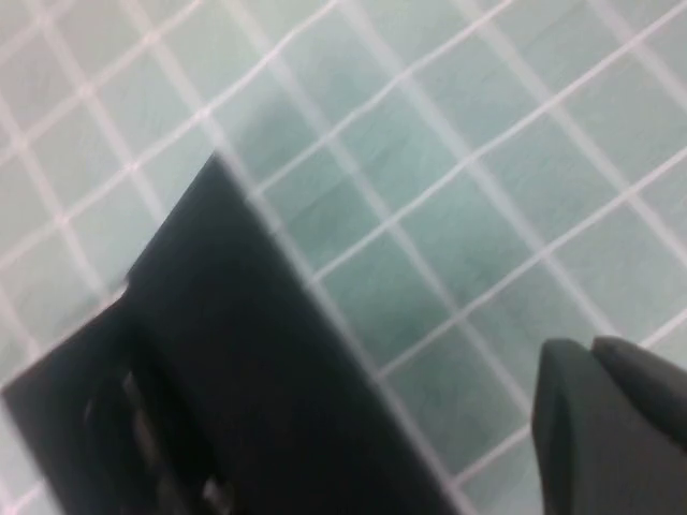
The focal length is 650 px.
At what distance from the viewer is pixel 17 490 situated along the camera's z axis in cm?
29.3

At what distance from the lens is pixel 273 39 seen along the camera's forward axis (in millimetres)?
316

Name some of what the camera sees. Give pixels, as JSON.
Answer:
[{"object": "case", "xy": [269, 398]}]

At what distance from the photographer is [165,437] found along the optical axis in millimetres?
246

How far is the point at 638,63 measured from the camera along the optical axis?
0.281 m

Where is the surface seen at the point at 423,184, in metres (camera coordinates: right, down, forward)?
(0.036, -0.039, 0.288)

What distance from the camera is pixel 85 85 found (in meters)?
0.331

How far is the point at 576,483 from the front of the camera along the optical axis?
78mm

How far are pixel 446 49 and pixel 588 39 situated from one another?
6.2cm

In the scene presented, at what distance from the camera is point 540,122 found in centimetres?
28.4

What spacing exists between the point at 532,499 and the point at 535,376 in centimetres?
4.7

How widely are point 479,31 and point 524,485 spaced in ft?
0.646

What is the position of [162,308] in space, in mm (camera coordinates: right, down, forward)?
(-70, 14, 254)

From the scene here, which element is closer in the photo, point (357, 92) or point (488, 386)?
point (488, 386)

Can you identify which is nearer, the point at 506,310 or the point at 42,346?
the point at 506,310

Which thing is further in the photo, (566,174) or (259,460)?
(566,174)

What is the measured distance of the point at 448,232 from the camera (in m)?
0.281

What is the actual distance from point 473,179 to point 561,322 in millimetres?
71
